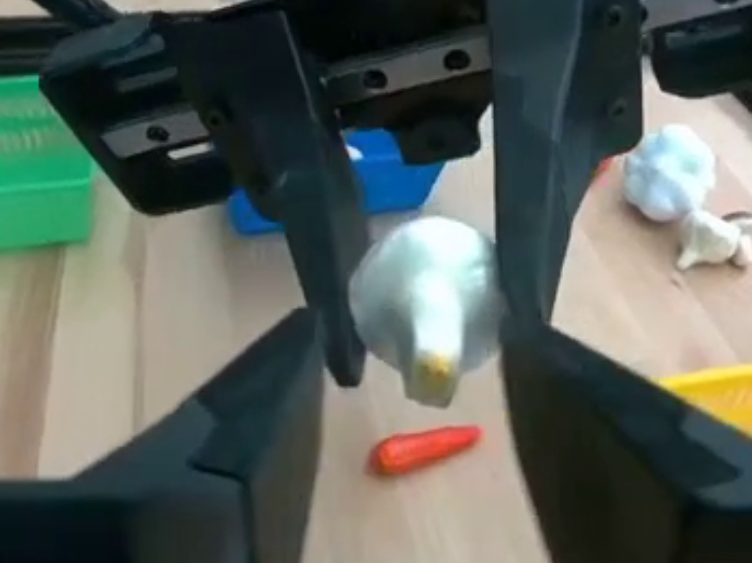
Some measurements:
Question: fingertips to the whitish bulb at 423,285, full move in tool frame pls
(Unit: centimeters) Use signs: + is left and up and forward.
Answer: -0.1, 0.5, 0.8

